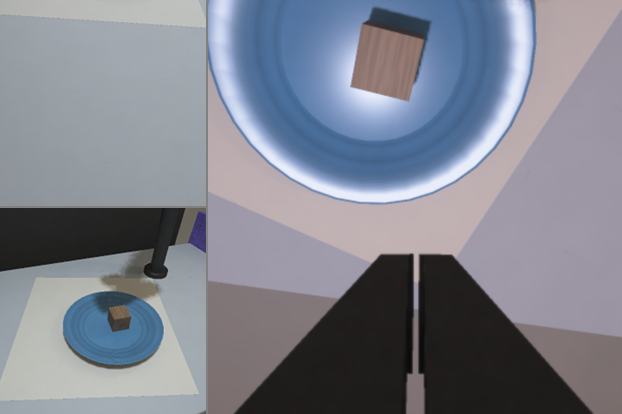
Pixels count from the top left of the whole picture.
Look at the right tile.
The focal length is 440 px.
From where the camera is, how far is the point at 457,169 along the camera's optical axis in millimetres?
405

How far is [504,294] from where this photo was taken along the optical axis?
1.615 feet

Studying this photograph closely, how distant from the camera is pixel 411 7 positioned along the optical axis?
0.361 meters

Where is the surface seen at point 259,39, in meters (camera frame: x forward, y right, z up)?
(0.368, -0.131, 0.140)

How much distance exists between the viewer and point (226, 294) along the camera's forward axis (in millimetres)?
1259

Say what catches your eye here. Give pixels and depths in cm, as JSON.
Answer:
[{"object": "plate", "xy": [359, 133], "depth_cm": 40.8}, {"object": "cube", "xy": [386, 60], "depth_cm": 33.4}]

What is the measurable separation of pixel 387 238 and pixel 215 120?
20.1 cm

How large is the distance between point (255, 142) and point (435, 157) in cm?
16.3

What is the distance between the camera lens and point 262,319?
4.259 feet

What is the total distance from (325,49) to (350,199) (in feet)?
0.441

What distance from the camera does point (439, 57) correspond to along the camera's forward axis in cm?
37.8

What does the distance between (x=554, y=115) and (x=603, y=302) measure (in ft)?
0.736

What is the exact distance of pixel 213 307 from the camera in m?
1.281

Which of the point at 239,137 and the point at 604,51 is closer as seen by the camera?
the point at 604,51

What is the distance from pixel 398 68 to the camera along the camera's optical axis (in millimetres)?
337

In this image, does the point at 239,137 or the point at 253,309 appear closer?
the point at 239,137

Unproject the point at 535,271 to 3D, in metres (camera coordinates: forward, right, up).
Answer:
(0.479, 0.129, -0.070)
